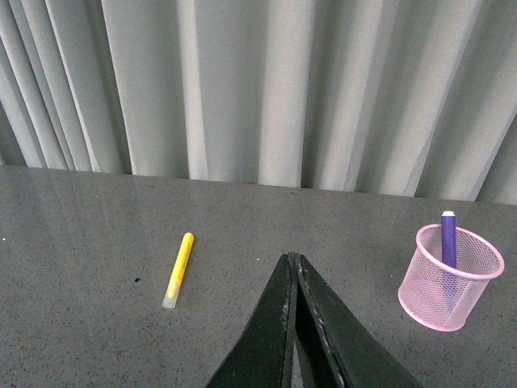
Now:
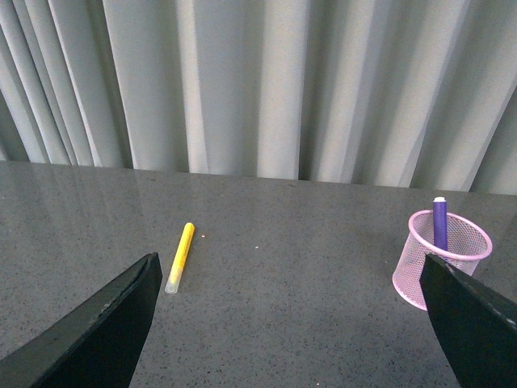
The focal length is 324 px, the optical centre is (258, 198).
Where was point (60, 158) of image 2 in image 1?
[57, 163]
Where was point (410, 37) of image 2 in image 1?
[417, 43]
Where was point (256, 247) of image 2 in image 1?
[257, 259]
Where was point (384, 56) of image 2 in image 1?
[390, 63]
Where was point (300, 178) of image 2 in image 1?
[303, 185]
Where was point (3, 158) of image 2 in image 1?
[0, 162]
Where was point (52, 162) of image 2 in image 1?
[49, 166]
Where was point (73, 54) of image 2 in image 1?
[71, 58]
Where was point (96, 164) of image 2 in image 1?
[94, 169]
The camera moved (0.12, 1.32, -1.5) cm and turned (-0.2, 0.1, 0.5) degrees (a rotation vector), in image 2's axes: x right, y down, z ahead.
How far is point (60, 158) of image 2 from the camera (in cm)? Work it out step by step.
Match in image 1: (57, 163)
Lens distortion: small
With the camera's turn undone = (57, 163) rotated by (0.2, -0.1, -0.5) degrees = (56, 164)
Parallax in y = 164 − 158 = 6 px, too small to triangulate
Depth by eye ≈ 68.9 cm
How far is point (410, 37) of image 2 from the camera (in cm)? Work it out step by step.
Match in image 1: (417, 43)
Lens distortion: small
With the camera's turn undone = (417, 43) rotated by (0.2, -0.1, -0.5) degrees = (415, 40)
Parallax in x = 415 − 410 = 5 px, too small to triangulate
Depth by eye ≈ 54.2 cm
